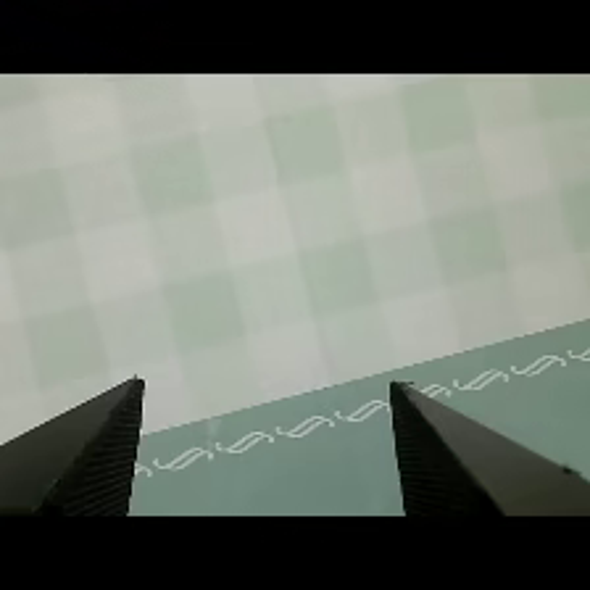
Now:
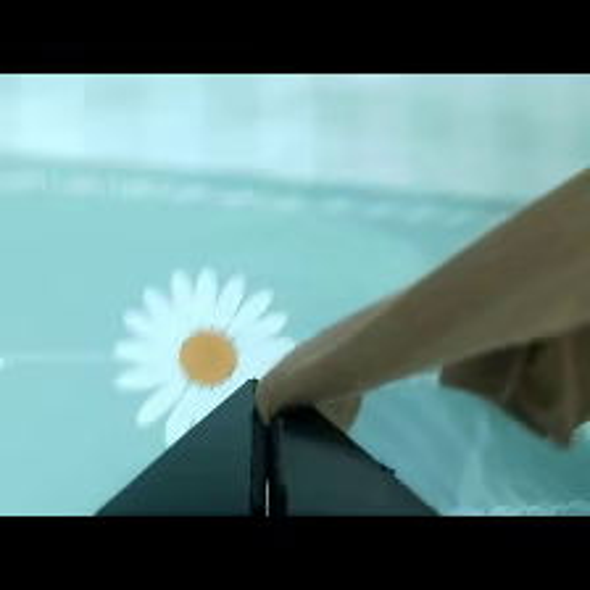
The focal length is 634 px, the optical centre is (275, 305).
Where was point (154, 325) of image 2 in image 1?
out of view
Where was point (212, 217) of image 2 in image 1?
[222, 480]
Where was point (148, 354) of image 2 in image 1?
out of view
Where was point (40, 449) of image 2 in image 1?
out of view
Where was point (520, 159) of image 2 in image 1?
out of view
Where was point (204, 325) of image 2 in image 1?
out of view
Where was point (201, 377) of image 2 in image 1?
out of view
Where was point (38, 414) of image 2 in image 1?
out of view
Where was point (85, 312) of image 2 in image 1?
out of view
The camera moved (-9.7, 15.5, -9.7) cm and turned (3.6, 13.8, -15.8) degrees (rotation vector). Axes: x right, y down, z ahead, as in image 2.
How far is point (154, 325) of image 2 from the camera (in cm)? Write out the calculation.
In image 1: out of view, so can't triangulate
Depth ≈ 40.2 cm
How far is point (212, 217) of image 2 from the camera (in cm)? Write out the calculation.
In image 1: (222, 480)
Lens distortion: small
With the camera's turn undone = (222, 480) rotated by (-3.6, -13.8, 15.8) degrees = (5, 491)
Disparity in y = 491 − 217 = 274 px
Pixels from centre = 491 − 305 = 186 px
Depth = (focal length × move down − pixels from centre × move ahead) / disparity = (634 × 15.5 − 186 × (-9.7)) / 274 = (9827 − (-1804.2)) / 274 = 11631.2 / 274 = 42.4 cm
